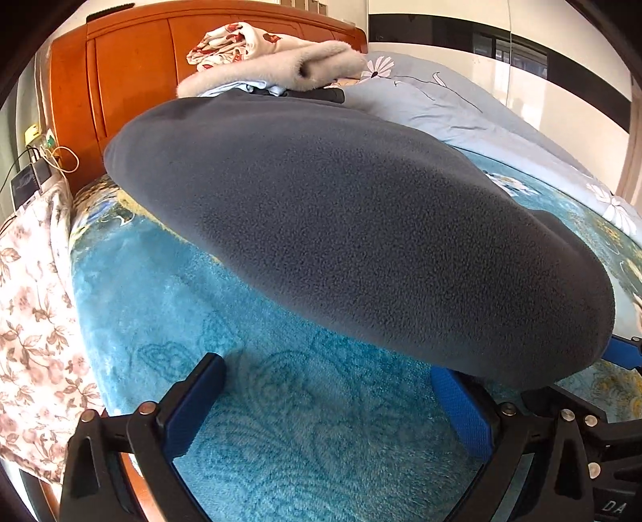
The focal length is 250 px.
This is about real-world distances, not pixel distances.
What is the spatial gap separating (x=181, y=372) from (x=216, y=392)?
0.017 metres

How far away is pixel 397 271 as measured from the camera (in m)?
0.049

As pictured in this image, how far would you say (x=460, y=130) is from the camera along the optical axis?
1.600 ft

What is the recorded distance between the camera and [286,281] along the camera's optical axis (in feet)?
0.194

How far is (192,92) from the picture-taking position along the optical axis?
331 mm

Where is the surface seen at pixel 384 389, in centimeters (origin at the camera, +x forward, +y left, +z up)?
(6.5, -1.9, -3.8)

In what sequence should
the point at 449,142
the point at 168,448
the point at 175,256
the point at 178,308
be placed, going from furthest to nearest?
the point at 449,142 > the point at 175,256 > the point at 178,308 > the point at 168,448

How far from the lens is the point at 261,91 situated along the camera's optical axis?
301mm

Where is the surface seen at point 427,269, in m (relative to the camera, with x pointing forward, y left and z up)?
(0.047, -0.022, -0.001)

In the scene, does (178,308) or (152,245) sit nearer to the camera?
(178,308)

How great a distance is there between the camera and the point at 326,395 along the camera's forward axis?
0.065 meters

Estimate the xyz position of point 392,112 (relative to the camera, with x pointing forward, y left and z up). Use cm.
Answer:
(56.9, -19.2, 41.2)

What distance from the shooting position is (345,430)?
0.184ft

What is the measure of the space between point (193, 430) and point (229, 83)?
0.427 m

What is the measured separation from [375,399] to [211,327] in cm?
6.3

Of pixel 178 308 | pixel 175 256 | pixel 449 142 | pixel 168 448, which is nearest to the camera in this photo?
pixel 168 448

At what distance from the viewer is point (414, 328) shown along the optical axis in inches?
1.92

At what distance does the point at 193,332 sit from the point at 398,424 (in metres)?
0.078

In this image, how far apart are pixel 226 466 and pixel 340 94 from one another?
45.6 cm

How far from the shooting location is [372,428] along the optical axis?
0.056 meters

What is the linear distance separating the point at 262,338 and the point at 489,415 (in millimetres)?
76

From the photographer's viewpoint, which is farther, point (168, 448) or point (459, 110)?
point (459, 110)

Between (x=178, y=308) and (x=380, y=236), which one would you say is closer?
(x=380, y=236)
